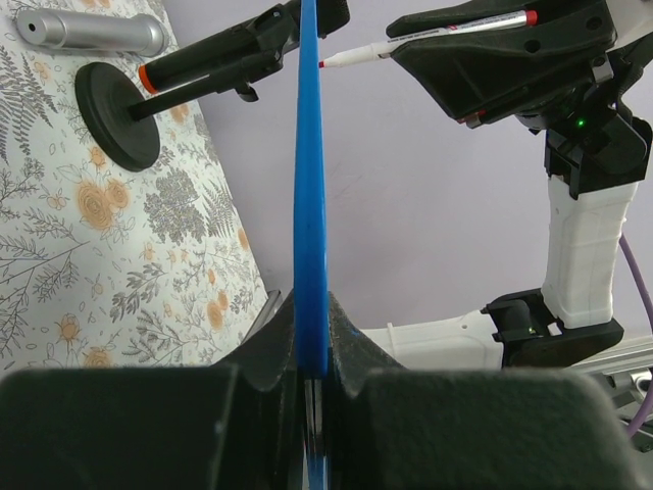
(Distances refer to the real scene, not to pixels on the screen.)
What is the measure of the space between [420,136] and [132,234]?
525 mm

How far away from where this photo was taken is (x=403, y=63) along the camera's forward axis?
23.4cm

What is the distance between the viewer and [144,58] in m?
0.519

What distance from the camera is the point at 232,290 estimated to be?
0.606 meters

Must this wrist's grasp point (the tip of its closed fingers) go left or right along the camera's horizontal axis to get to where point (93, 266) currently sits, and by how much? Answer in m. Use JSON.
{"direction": "left", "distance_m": 0.189}

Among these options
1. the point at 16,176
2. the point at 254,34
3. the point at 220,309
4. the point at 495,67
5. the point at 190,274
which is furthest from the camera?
the point at 220,309

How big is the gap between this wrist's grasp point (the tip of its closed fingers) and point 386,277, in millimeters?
673

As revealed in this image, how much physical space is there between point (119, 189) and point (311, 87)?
35.4 centimetres

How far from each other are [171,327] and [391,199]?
1.569ft

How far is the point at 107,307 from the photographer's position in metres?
0.338

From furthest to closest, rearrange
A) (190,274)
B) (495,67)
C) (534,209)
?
(534,209), (190,274), (495,67)

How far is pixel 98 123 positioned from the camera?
1.240 ft

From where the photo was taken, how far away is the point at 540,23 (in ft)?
0.769

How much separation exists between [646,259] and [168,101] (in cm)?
89.3

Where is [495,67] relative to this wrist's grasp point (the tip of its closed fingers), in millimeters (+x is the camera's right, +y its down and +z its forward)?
(110, -129, 94)

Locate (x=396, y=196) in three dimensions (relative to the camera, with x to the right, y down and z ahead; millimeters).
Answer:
(147, -98, 755)

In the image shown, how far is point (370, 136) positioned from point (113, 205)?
1.567 ft

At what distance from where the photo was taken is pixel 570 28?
225mm

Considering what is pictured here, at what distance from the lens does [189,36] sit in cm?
70.7

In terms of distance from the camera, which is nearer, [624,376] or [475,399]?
[475,399]

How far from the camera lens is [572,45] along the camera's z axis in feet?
0.736

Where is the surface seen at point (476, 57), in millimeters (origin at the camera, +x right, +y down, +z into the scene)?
(95, -114, 236)

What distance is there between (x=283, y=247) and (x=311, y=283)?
71.3cm

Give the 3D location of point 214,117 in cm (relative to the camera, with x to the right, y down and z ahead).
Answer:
(-18.9, -23.8, 72.7)

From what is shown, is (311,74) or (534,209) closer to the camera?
(311,74)

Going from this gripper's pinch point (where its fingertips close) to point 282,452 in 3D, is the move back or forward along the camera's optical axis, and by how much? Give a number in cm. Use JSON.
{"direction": "back", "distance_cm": 8.9}
